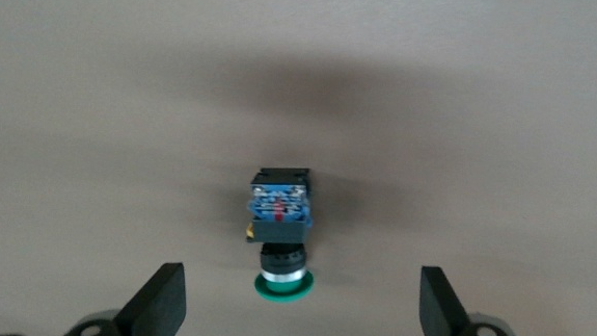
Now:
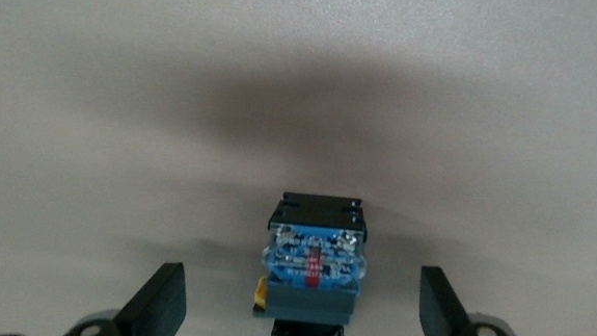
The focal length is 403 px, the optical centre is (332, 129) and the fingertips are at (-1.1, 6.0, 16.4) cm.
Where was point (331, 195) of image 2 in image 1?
[290, 166]
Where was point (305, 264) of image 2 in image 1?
[273, 207]
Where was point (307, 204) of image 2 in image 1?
[273, 173]
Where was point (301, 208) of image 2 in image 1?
[269, 176]
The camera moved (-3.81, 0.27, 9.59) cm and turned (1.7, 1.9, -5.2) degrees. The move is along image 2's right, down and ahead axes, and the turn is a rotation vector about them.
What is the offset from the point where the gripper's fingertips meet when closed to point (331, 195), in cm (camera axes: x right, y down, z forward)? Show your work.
In image 1: (290, 166)
Lens distortion: small
Corrected for the turn = (290, 166) rotated by (-1.7, -1.9, 5.2) degrees = (273, 174)
Parallax in x = 273 - 331 = -58 px
Pixels from centre = 273 - 332 = -59 px
Depth = (focal length * move right - pixels from centre * move ahead) / parallax = (403 * (-3.81) - (-59) * 9.59) / (-58) = (-1535.43 - (-565.81)) / (-58) = -969.62 / (-58) = 16.7 cm
Right of the camera = (x - centre x) * depth / focal length = (331 - 332) * 16.7 / 403 = 0.0 cm
Down from the camera = (y - centre y) * depth / focal length = (195 - 129) * 16.7 / 403 = 2.7 cm
From the fingertips = (right, down, depth) - fingertips = (0.0, 2.7, 16.7) - (-1.1, 6.0, 16.4) = (1.1, -3.3, 0.3) cm
Is that point where the fingertips would close? no
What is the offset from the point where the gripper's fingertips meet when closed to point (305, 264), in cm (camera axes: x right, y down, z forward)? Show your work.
In image 1: (273, 207)
Lens distortion: small
Corrected for the turn = (273, 207) rotated by (-1.7, -1.9, 5.2) degrees = (251, 214)
Parallax in x = 251 - 305 = -54 px
Pixels from centre = 251 - 332 = -81 px
Depth = (focal length * move right - pixels from centre * move ahead) / parallax = (403 * (-3.81) - (-81) * 9.59) / (-54) = (-1535.43 - (-776.79)) / (-54) = -758.64 / (-54) = 14.0 cm
Right of the camera = (x - centre x) * depth / focal length = (305 - 332) * 14.0 / 403 = -0.9 cm
Down from the camera = (y - centre y) * depth / focal length = (264 - 129) * 14.0 / 403 = 4.7 cm
From the fingertips = (right, down, depth) - fingertips = (-0.9, 4.7, 14.0) - (-1.1, 6.0, 16.4) = (0.2, -1.3, -2.4) cm
Is that point where the fingertips would close? maybe
